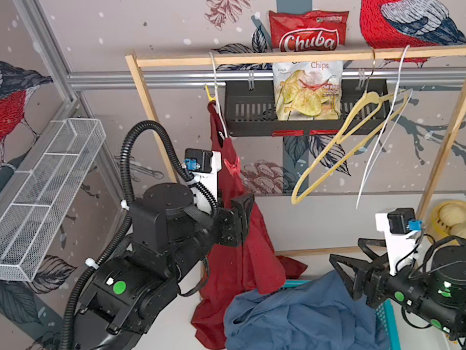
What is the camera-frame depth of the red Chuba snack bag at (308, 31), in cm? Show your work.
Physical size ≈ 17.4 cm
Edge pixels: (270, 31), (345, 31)
Size in pixels = 345 - 270 = 75 px
Focal length ≈ 370 px
Distance from the camera = focal length * physical size / size in pixels = 370 * 17.4 / 75 = 85.8 cm
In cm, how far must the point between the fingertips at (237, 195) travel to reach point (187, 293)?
18.9
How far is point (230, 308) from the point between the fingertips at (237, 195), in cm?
25.2
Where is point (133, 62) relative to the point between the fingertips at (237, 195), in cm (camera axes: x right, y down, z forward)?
-16.9, -21.7, -1.8
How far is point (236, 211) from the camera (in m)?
0.534
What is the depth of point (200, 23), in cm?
87.4
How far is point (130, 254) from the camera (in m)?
0.464
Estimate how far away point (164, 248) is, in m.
0.441
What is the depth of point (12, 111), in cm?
79.2
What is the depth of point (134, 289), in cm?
41.4
